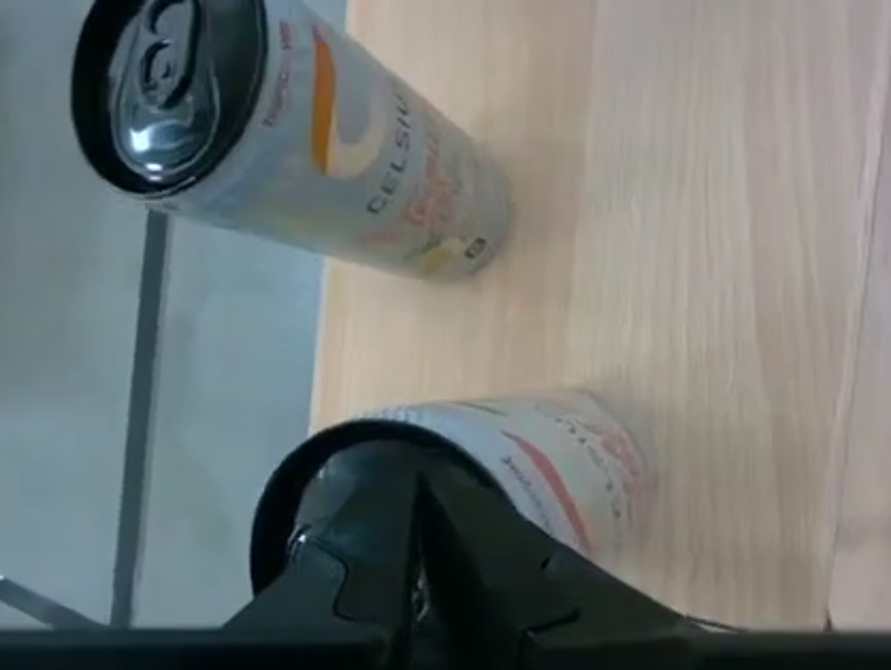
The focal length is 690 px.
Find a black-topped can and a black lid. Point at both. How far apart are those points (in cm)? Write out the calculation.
Black-topped can: pixel (252, 126), depth ≈ 13.1 cm
Black lid: pixel (167, 71), depth ≈ 13.8 cm
Gap in the image plane ≈ 2.3 cm
Depth gap = 13.8 - 13.1 = 0.7 cm
Distance = √(gap in the image plane² + depth gap²) = √(2.3² + 0.7²) = 2.4 cm
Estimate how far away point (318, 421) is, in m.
0.30
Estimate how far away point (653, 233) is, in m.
0.24
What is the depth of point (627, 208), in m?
0.24
